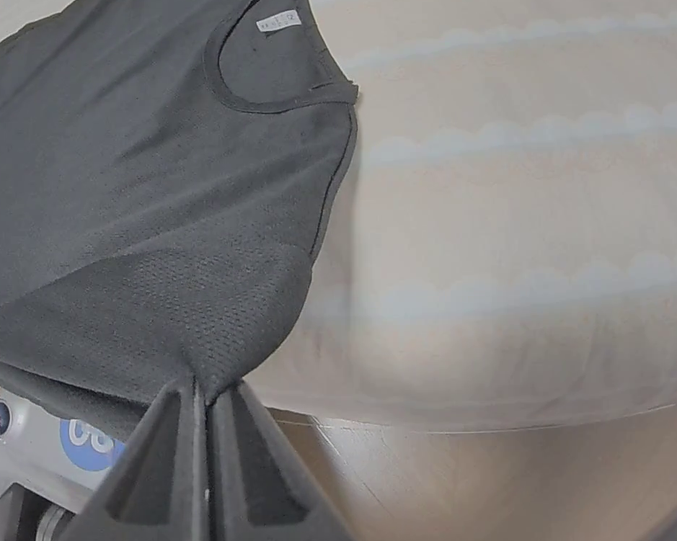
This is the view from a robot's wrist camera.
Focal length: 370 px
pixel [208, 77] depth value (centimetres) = 22
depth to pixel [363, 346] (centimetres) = 18
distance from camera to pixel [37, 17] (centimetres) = 35
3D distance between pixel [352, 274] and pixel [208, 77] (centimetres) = 17
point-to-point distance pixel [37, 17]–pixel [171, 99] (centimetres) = 43
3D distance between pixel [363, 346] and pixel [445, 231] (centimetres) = 6
